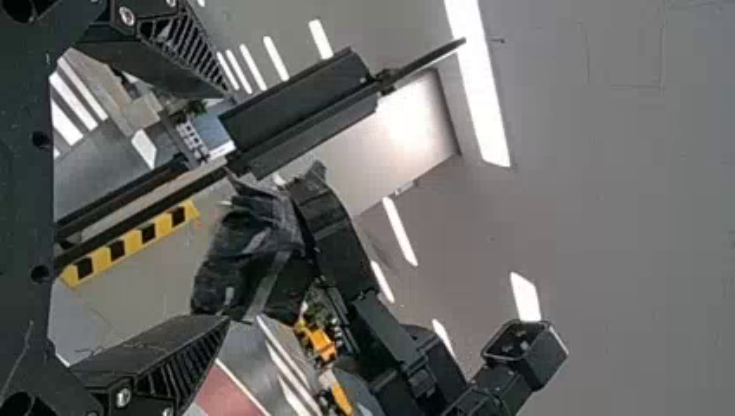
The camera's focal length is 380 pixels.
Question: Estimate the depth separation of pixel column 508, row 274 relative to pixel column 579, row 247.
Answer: 3.1 feet

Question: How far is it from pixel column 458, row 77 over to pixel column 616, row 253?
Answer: 4.8 feet

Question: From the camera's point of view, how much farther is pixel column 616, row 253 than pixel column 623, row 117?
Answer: 1.4 feet

